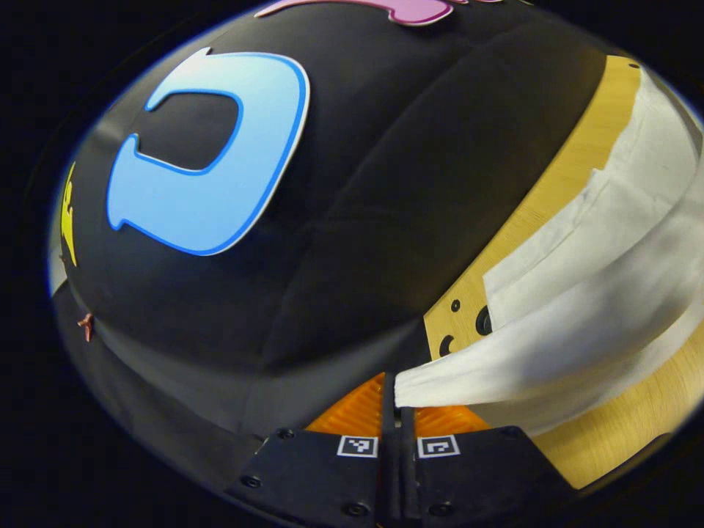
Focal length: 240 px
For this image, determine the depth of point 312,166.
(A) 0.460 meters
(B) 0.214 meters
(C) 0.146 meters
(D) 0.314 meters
B
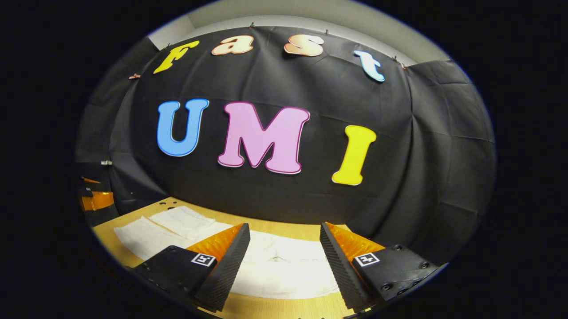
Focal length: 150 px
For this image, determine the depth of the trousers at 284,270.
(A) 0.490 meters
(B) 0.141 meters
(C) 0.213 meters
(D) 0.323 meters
D
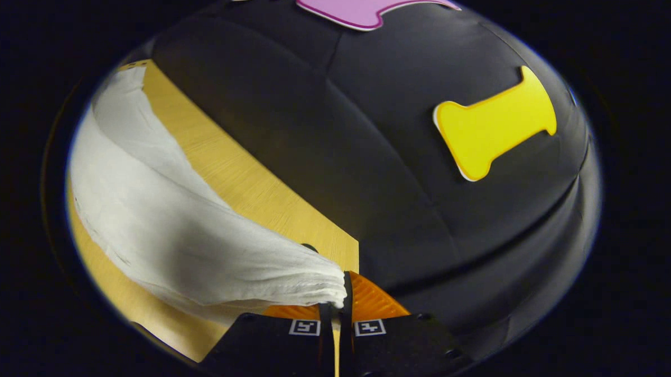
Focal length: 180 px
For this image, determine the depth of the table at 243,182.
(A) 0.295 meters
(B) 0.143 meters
A
